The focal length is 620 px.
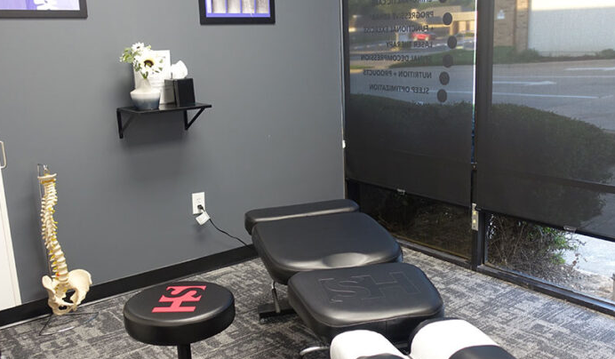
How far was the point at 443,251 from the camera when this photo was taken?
12.2ft

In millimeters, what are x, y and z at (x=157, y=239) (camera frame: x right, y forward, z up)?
(-799, 3378, -321)

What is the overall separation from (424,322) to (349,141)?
244 centimetres

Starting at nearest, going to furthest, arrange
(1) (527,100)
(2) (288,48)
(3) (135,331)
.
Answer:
(3) (135,331), (1) (527,100), (2) (288,48)

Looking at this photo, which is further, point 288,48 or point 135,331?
point 288,48

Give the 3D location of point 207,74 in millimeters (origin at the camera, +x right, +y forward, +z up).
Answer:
(-537, 3401, 567)

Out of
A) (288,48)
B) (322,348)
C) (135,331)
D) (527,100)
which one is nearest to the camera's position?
(135,331)

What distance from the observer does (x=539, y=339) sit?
2632 millimetres

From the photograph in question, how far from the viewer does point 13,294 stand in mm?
2537

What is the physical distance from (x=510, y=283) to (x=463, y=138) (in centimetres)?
81

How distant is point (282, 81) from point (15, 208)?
1.58 m

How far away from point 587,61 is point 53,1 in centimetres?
241

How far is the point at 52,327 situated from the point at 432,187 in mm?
2105

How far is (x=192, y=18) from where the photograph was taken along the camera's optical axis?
3.30m

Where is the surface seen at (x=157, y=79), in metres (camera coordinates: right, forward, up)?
(-0.73, 3.10, 0.49)

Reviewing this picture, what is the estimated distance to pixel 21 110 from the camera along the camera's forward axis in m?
2.89

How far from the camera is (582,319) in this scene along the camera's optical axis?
280cm

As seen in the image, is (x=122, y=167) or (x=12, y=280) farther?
(x=122, y=167)

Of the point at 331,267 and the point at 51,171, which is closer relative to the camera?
the point at 331,267

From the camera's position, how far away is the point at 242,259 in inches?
146

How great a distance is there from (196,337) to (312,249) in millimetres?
621

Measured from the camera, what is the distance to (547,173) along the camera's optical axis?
116 inches

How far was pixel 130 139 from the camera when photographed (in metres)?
3.21
